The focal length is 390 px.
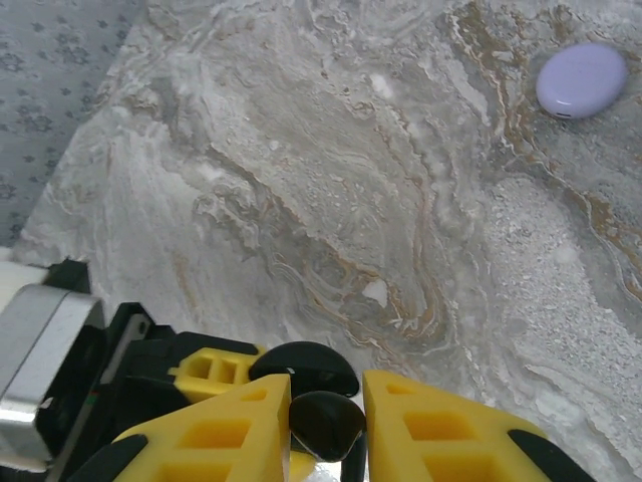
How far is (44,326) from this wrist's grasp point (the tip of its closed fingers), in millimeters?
86

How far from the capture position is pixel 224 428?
72 mm

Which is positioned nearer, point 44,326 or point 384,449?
point 384,449

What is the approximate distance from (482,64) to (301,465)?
11.87 inches

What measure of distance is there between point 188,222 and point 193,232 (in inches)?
0.58

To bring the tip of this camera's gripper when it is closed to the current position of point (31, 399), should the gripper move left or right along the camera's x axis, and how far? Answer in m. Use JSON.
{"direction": "left", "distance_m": 0.077}

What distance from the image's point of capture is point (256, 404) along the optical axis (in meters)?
0.07

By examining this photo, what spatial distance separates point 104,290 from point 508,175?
16.99 inches

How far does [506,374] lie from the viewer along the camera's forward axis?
245 millimetres

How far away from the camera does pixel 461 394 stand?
0.835 feet

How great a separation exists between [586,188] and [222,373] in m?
0.25

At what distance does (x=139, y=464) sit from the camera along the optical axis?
5.7cm

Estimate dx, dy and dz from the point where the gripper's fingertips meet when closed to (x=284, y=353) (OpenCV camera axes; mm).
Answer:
(-17, 12, 70)

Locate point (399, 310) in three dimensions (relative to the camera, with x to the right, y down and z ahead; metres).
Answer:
(0.057, 0.051, 0.287)

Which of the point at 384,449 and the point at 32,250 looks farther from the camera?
the point at 32,250

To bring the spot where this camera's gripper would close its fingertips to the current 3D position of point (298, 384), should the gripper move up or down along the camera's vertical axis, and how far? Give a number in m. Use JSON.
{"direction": "down", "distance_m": 0.025}

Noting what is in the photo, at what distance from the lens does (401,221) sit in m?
0.30

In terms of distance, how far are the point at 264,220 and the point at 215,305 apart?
0.09 m

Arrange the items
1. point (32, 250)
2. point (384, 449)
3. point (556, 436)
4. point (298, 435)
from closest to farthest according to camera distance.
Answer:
1. point (384, 449)
2. point (298, 435)
3. point (556, 436)
4. point (32, 250)

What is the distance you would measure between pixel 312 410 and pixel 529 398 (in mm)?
208

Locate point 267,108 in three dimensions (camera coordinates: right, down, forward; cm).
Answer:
(-5.6, -13.5, 39.9)

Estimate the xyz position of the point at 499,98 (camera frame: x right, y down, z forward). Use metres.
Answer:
(0.132, -0.106, 0.290)

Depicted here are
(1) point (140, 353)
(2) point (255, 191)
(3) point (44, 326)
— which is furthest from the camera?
(2) point (255, 191)

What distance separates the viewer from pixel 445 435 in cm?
7.2

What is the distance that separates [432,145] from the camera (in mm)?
306

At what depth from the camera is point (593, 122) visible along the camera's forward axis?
0.26 meters

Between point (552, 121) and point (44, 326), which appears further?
point (552, 121)
